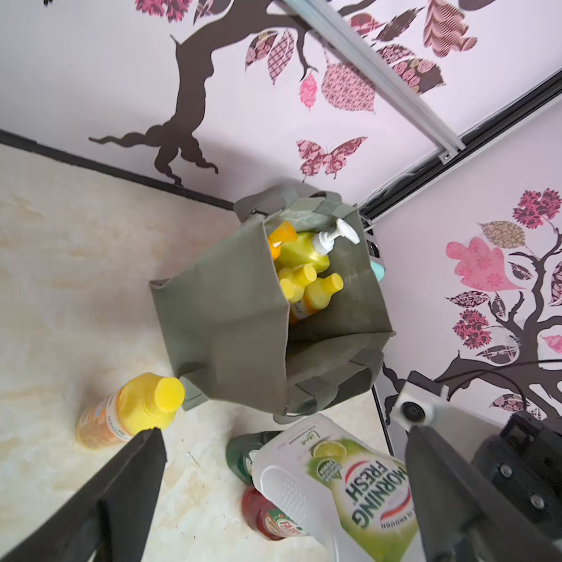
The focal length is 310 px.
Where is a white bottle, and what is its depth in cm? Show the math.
Position in the image: (340, 486)
Opposite edges: (312, 536), (387, 456)
Apparent size = √((387 − 312)² + (536 − 456)²) = 110 px
Real size ≈ 7.6 cm
Distance from the camera = focal length × real size / apparent size = 310 × 7.6 / 110 = 21.4 cm
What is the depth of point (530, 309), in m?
0.689
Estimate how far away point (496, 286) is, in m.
0.742
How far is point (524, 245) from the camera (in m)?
0.710
